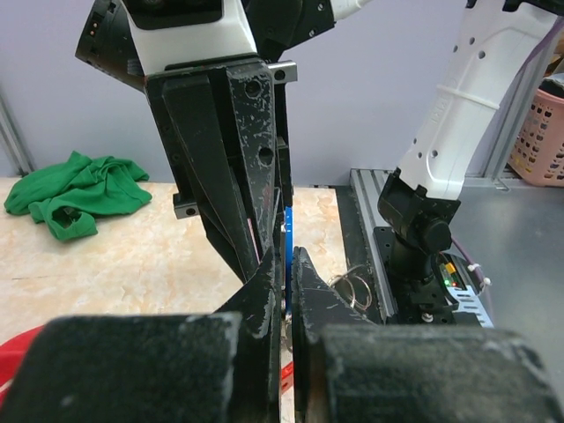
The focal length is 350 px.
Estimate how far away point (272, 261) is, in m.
0.125
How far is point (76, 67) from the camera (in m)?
0.653
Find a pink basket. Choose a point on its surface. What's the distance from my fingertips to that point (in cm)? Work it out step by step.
Where the fingertips would meet: pixel (288, 256), depth ≈ 14.9 cm
Pink basket: pixel (538, 154), depth ≈ 67.1 cm
Forward = object depth − fingertip depth = 67.1 − 14.9 = 52.2 cm
Right of the fingertips ≈ 49.5 cm
Down from the fingertips ≈ -13.2 cm
Total distance = √(forward² + right² + down²) = √(52.2² + 49.5² + (-13.2)²) = 73.1 cm
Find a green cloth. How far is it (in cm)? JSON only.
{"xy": [63, 196], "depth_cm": 55.1}
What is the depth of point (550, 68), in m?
0.649
